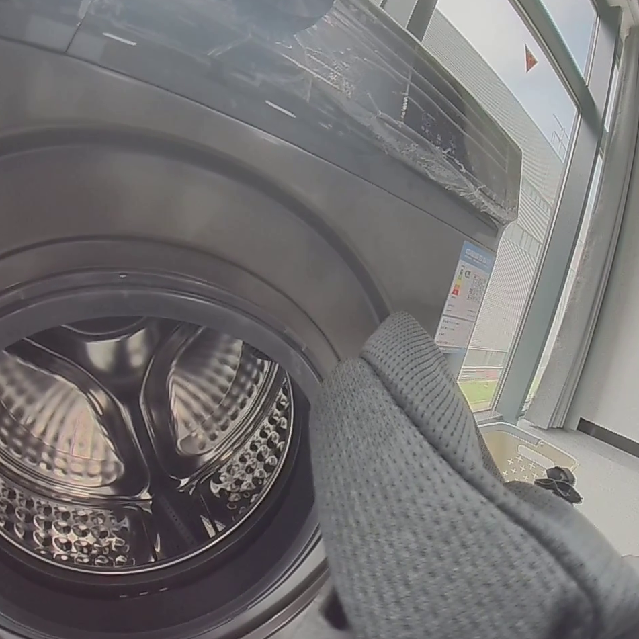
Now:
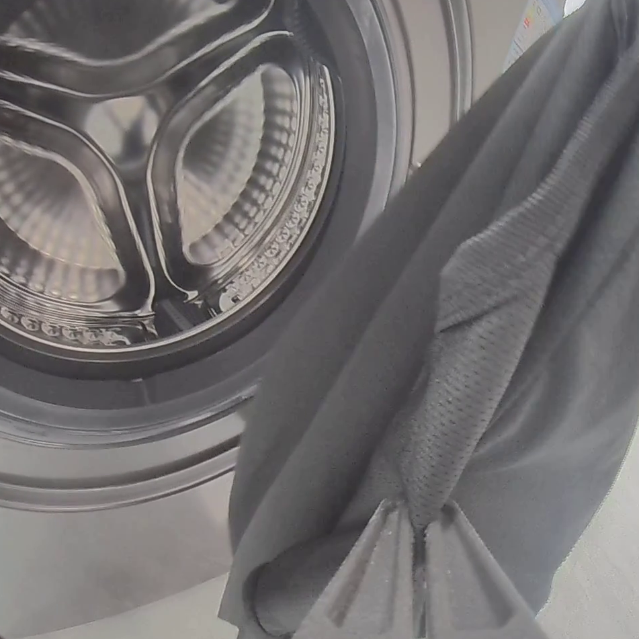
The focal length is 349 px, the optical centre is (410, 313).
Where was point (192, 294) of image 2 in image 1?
[184, 481]
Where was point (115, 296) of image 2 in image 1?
[116, 482]
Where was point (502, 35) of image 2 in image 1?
[430, 314]
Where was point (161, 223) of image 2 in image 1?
[155, 429]
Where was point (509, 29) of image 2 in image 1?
[437, 305]
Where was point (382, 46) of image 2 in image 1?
[315, 376]
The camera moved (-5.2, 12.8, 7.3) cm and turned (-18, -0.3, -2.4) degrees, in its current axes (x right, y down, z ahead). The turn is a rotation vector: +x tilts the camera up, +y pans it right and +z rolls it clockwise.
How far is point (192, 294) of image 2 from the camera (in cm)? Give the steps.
Match in image 1: (184, 481)
Lens distortion: too large to triangulate
Depth by eye: about 46.9 cm
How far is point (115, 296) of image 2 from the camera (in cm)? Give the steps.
Match in image 1: (116, 482)
Lens distortion: too large to triangulate
Depth by eye: about 38.6 cm
